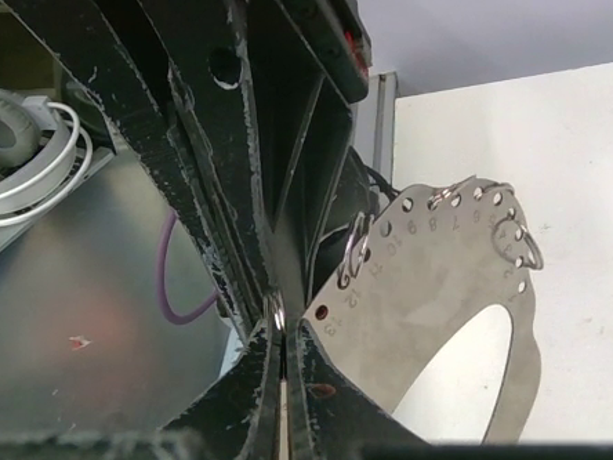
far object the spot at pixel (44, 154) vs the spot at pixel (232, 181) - the spot at pixel (44, 154)
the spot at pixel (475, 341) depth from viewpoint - 16.5in
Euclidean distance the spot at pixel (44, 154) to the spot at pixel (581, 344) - 22.5in
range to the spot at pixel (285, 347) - 4.7in
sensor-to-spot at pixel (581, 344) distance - 15.6in
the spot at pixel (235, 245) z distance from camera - 6.2in
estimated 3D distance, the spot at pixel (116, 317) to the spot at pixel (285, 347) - 18.0in
